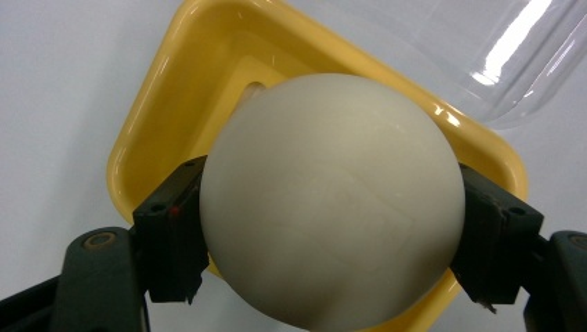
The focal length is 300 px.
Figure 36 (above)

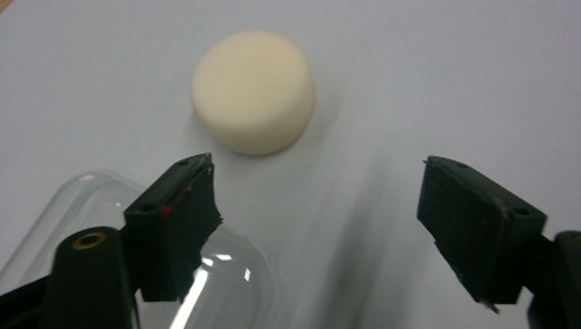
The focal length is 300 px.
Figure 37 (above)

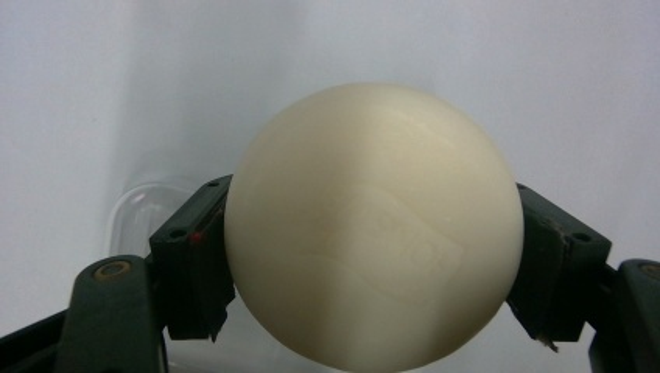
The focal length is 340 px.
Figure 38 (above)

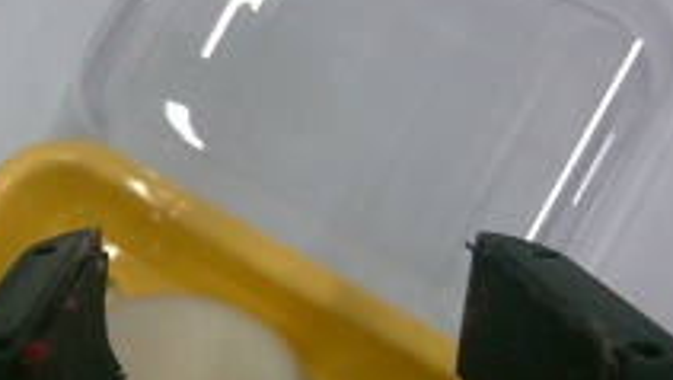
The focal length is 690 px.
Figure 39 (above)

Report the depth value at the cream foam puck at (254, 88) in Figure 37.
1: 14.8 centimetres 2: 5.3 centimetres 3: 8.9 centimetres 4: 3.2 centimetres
1: 14.8 centimetres

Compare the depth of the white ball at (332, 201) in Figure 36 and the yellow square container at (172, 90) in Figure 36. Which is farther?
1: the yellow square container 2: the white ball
1: the yellow square container

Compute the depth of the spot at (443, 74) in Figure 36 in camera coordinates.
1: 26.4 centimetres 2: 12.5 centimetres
2: 12.5 centimetres

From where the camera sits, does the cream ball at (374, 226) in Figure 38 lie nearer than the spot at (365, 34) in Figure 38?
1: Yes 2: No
1: Yes

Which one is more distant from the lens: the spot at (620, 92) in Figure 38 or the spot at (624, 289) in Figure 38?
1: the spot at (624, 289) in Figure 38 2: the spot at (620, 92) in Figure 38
2: the spot at (620, 92) in Figure 38

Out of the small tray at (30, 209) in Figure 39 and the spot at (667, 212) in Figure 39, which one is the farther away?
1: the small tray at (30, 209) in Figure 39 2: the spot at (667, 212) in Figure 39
2: the spot at (667, 212) in Figure 39

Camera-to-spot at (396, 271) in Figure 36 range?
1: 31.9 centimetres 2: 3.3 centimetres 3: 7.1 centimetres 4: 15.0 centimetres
3: 7.1 centimetres

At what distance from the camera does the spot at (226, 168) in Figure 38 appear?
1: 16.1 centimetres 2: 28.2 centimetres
1: 16.1 centimetres

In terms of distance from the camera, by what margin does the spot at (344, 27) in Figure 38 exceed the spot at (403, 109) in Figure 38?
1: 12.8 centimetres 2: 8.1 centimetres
2: 8.1 centimetres

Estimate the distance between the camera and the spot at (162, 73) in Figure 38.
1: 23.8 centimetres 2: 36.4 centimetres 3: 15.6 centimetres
3: 15.6 centimetres

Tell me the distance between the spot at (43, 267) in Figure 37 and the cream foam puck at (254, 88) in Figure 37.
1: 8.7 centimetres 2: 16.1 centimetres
2: 16.1 centimetres

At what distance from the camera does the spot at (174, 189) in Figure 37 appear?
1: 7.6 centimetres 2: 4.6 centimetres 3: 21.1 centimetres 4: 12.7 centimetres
1: 7.6 centimetres

